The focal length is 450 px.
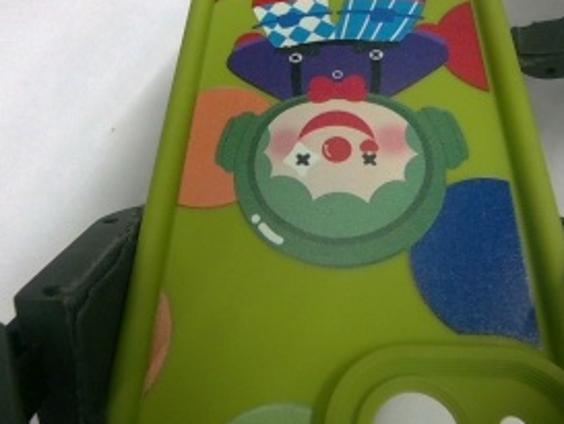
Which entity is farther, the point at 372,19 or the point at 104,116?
the point at 104,116

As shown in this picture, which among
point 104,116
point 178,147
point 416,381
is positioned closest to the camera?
point 416,381

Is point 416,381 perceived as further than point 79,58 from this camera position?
No

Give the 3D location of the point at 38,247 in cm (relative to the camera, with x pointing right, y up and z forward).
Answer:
(-8.3, -1.2, 15.4)

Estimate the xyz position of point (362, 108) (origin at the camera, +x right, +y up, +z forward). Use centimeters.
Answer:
(1.5, 1.9, 8.2)

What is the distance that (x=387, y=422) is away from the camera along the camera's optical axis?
13.9 centimetres

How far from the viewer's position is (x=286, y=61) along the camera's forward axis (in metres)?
0.089

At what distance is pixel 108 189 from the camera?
0.527ft

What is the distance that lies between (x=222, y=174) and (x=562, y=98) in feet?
0.527

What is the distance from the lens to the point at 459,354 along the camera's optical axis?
6.2 cm

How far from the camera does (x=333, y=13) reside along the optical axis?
0.093 meters

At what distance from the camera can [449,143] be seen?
77 millimetres

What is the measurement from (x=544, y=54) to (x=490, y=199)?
8.9cm

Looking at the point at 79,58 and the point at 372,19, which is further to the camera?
the point at 79,58

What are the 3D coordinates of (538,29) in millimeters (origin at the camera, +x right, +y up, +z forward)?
(83, 59, 141)

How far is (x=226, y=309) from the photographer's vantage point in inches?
2.80

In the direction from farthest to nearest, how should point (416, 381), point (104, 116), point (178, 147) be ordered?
point (104, 116)
point (178, 147)
point (416, 381)

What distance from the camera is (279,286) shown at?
0.233 ft

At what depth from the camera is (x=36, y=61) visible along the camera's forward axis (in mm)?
177

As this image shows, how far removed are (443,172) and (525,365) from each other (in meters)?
0.032

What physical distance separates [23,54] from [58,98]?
0.026 metres

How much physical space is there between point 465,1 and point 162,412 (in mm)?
95
